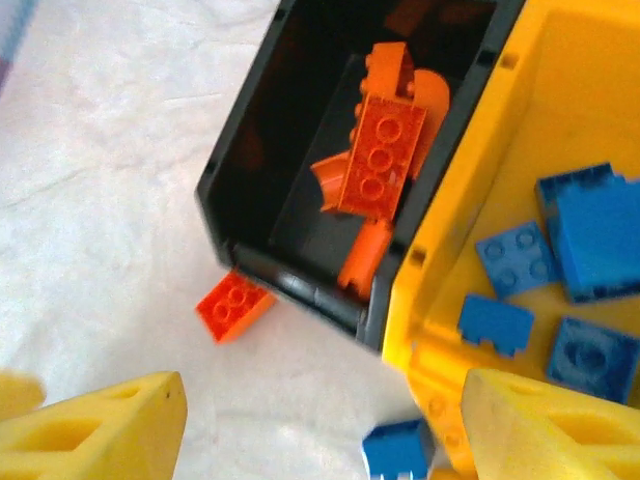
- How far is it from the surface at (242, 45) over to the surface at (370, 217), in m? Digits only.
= 0.195
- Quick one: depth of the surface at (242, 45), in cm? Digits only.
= 32.5
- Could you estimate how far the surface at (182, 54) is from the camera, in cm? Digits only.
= 35.0
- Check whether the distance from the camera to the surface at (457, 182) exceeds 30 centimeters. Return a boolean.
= False
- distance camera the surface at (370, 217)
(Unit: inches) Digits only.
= 9.1
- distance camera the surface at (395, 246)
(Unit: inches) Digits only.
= 6.9
